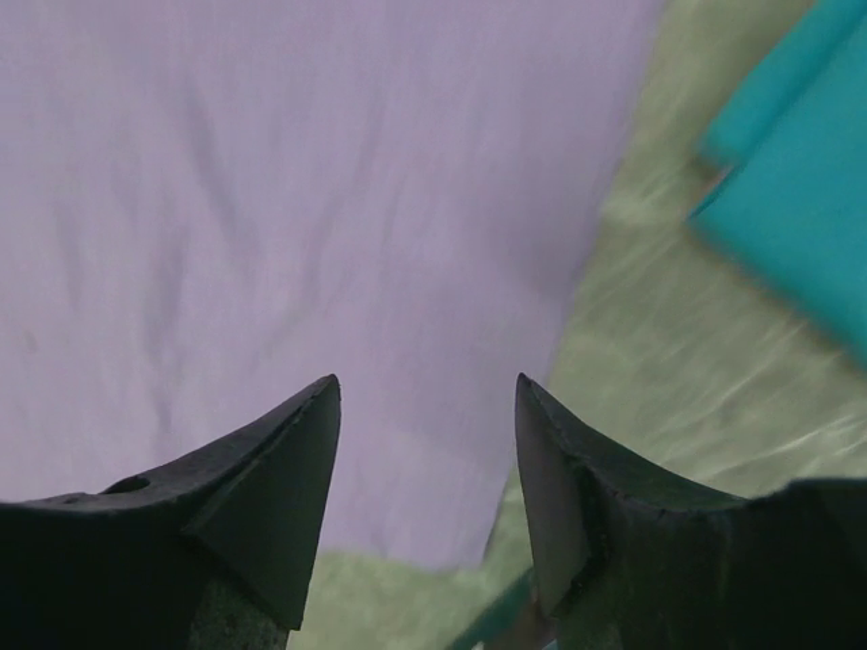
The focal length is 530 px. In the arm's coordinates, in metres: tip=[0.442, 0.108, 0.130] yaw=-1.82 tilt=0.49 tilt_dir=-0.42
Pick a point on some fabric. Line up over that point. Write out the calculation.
Fabric: pixel (787, 210)
Where the gripper would land: (414, 263)
Gap right in the image ≈ 0.160 m
Gap up in the image ≈ 0.031 m
Image right, in the arm's axes = (cos(yaw), sin(yaw)) = (cos(-1.82), sin(-1.82)) = (-0.247, -0.969)
Image up, in the arm's axes = (-sin(yaw), cos(yaw)) = (0.969, -0.247)
Move = gap right · image right + gap up · image up = 0.160 · (-0.247, -0.969) + 0.031 · (0.969, -0.247) = (-0.009, -0.163) m
Target = tip + move = (0.442, 0.108) + (-0.009, -0.163) = (0.433, -0.055) m
Distance to move = √((-0.009)² + (-0.163)²) = 0.163 m
Lined up before the move (within 0.02 m)? 0.163 ≥ 0.02, so no
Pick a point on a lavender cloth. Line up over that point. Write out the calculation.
Lavender cloth: pixel (263, 197)
Where the gripper would land: (414, 263)
Gap right in the image ≈ -0.069 m
Gap up in the image ≈ 0.034 m
Image right, in the arm's axes = (cos(yaw), sin(yaw)) = (cos(-1.82), sin(-1.82)) = (-0.247, -0.969)
Image up, in the arm's axes = (-sin(yaw), cos(yaw)) = (0.969, -0.247)
Move = gap right · image right + gap up · image up = -0.069 · (-0.247, -0.969) + 0.034 · (0.969, -0.247) = (0.050, 0.058) m
Target = tip + move = (0.442, 0.108) + (0.050, 0.058) = (0.492, 0.166) m
Distance to move = √(0.050² + 0.058²) = 0.077 m
Lined up before the move (within 0.02 m)? 0.077 ≥ 0.02, so no
